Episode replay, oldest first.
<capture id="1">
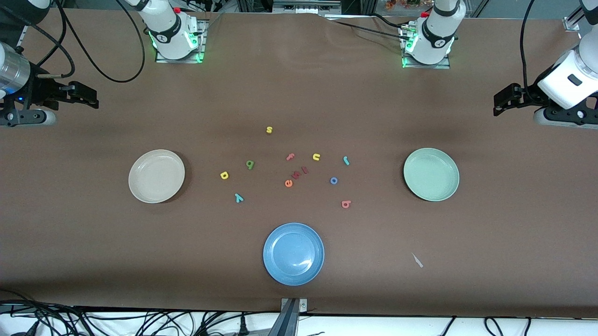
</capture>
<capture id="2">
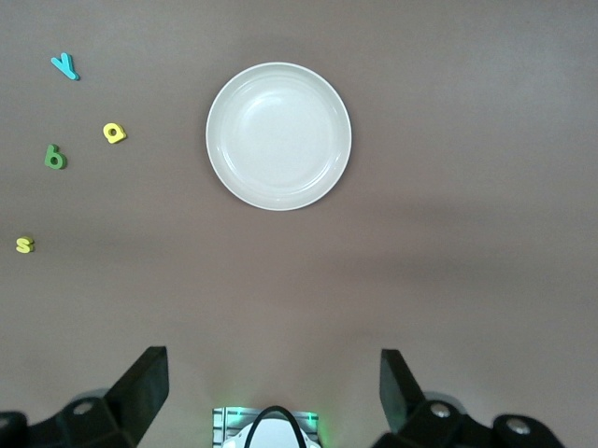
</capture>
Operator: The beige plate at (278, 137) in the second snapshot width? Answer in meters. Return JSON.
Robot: {"result_m": 0.199}
